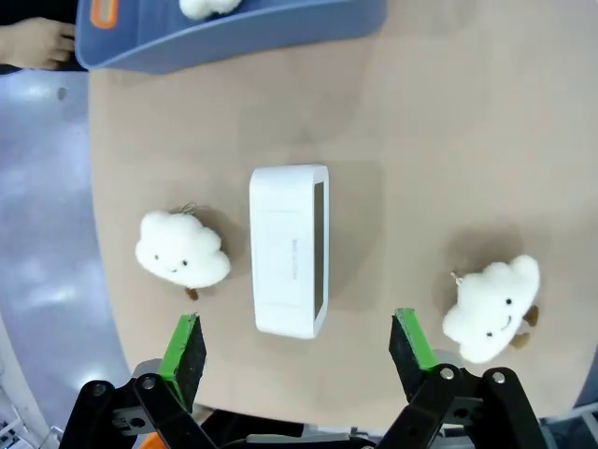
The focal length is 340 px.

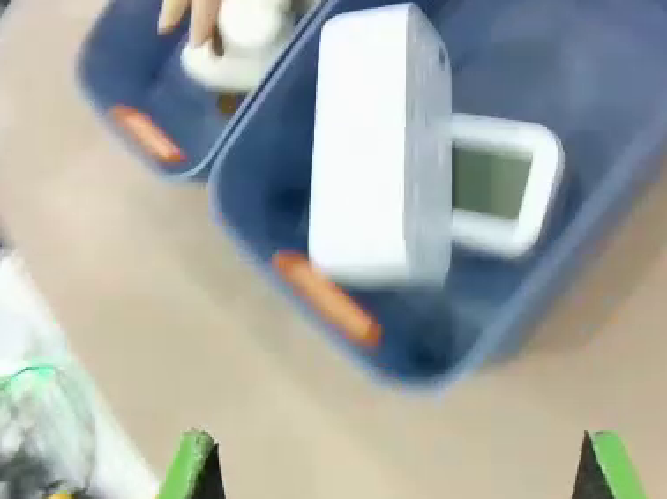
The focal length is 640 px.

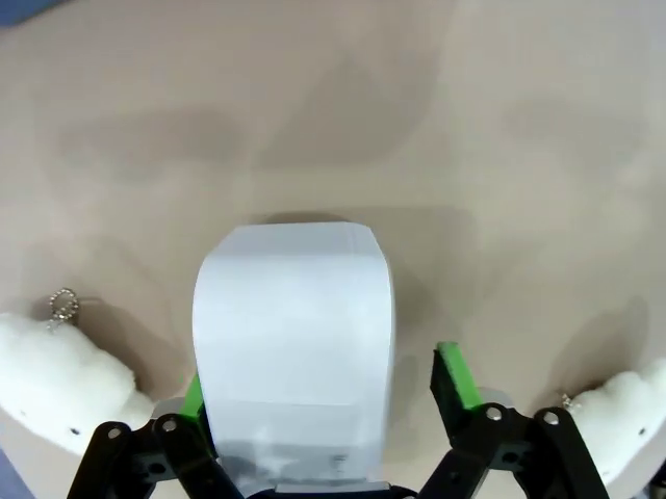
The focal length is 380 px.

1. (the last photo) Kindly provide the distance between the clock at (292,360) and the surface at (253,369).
1 centimetre
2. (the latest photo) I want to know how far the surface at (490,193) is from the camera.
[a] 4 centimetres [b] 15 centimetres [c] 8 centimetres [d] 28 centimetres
b
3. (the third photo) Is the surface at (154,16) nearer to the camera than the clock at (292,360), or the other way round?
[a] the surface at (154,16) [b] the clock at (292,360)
b
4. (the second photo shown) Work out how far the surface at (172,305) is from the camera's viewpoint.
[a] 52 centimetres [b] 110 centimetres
a
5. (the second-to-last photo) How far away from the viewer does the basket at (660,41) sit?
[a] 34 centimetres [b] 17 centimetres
a
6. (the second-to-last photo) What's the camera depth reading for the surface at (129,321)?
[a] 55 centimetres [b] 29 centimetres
a
